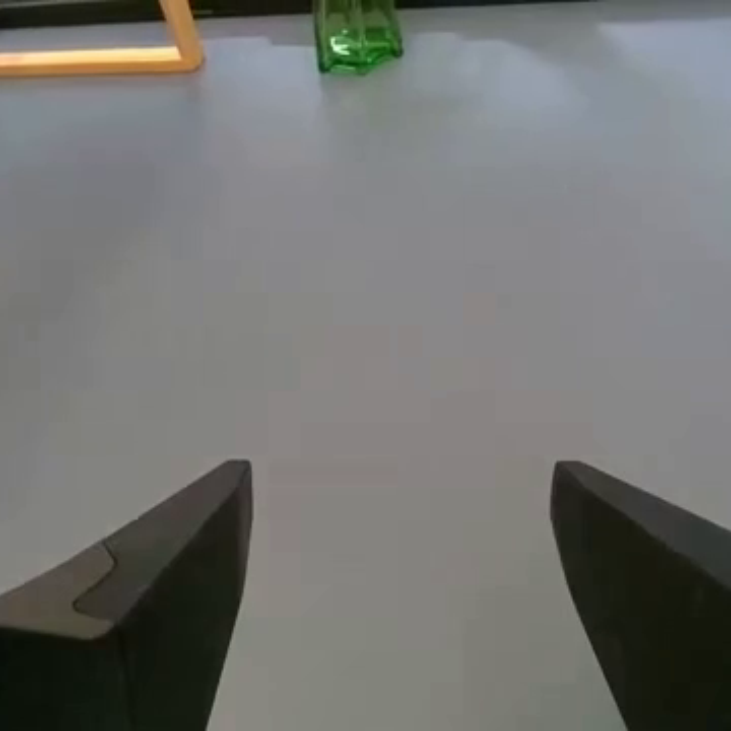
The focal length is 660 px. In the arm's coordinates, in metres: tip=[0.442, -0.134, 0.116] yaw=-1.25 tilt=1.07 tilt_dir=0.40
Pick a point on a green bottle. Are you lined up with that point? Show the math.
Green bottle: at (366, 43)
Where the gripper would land if lowered vertically: (426, 690)
Gap right in the image: about -0.007 m
Gap up in the image: about 0.383 m
Image right, in the arm's axes = (cos(yaw), sin(yaw)) = (cos(-1.25), sin(-1.25)) = (0.315, -0.949)
Image up, in the arm's axes = (-sin(yaw), cos(yaw)) = (0.949, 0.315)
Move = gap right * image right + gap up * image up = -0.007 * (0.315, -0.949) + 0.383 * (0.949, 0.315) = (0.361, 0.127) m
Goal = tip + move = (0.442, -0.134) + (0.361, 0.127) = (0.803, -0.007) m
Distance to move = sqrt(0.361^2 + 0.127^2) = 0.383 m
Lined up (within 0.02 m)? 0.383 >= 0.02, so no
